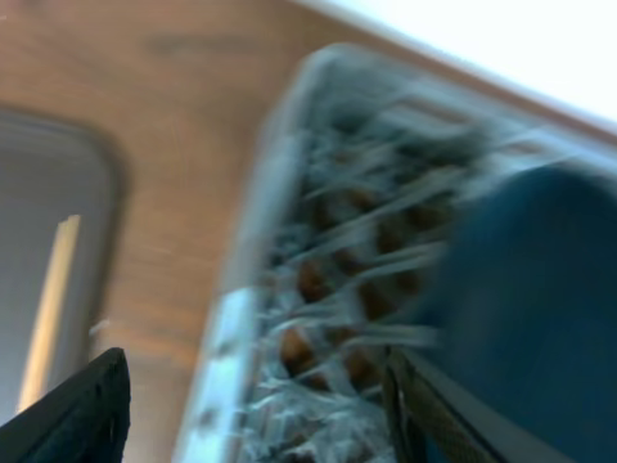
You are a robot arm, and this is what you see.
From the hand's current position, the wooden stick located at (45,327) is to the left.
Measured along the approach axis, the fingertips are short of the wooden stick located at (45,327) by 6.3 inches.
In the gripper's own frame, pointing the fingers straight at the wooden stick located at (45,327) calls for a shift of 5.6 inches left and 4.3 inches down.
